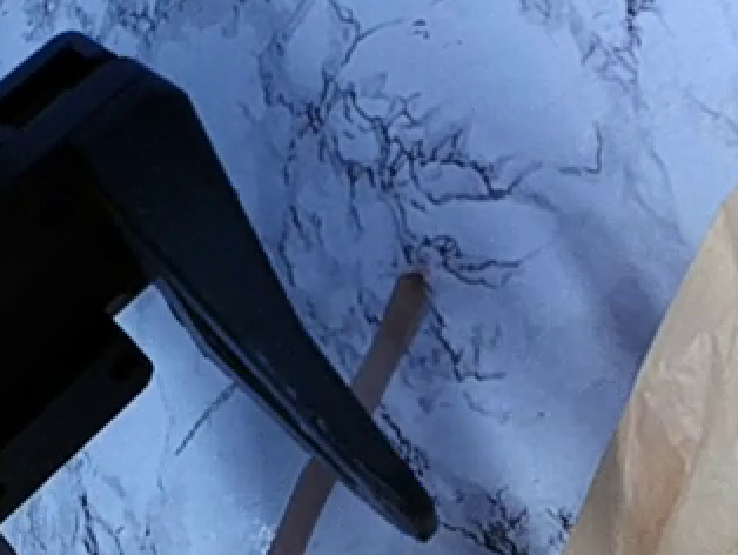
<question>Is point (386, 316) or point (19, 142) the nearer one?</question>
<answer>point (19, 142)</answer>
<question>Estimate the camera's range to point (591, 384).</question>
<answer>approximately 7.6 inches</answer>
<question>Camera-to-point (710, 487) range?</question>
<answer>approximately 4.2 inches</answer>
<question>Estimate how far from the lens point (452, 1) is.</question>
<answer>approximately 10.9 inches</answer>
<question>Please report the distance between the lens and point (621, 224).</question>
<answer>approximately 8.3 inches</answer>
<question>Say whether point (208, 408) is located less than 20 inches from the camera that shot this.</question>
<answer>yes</answer>
